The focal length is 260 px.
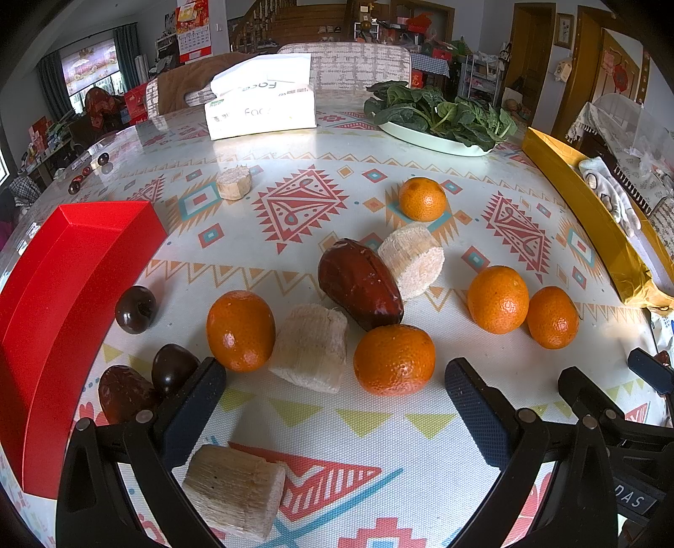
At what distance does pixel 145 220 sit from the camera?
0.137 meters

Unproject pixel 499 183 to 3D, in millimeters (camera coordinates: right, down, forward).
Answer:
(168, -104, 214)

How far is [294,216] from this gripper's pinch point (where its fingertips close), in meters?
0.096

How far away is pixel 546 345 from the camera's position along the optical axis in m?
0.099

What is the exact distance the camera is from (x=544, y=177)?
24.2 cm

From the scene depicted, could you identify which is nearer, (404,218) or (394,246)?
(394,246)

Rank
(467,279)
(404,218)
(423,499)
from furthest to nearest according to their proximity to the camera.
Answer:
(404,218), (467,279), (423,499)

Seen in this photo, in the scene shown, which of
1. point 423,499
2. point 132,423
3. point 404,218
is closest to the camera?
point 132,423

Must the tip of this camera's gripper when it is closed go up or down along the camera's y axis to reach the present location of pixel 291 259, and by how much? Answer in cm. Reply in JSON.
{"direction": "up", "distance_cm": 4.9}

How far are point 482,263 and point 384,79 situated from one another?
2.363ft

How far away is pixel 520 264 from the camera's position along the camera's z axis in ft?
0.489

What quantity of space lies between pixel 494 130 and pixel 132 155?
21.15 inches

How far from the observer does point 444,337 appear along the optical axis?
119 millimetres

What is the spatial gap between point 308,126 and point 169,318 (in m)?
0.260

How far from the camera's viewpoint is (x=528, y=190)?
21.2 centimetres

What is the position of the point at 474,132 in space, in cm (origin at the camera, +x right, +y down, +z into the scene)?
(13.7, -15.0, 19.9)

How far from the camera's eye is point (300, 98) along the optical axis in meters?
0.237

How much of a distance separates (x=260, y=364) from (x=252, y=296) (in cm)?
2.7

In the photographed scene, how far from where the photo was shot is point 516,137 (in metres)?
0.329

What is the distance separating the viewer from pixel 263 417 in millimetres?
97

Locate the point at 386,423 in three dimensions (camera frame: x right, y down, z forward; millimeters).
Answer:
(21, 58, 96)

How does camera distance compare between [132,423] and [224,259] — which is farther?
[224,259]

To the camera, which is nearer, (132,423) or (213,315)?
(132,423)

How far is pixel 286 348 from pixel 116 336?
12.1 centimetres

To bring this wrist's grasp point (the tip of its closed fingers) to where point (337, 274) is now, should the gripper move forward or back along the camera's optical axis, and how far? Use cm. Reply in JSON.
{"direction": "back", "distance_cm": 1.9}

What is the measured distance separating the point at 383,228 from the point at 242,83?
0.267 m

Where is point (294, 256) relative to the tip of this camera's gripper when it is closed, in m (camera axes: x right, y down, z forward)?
(-0.024, -0.051, 0.020)
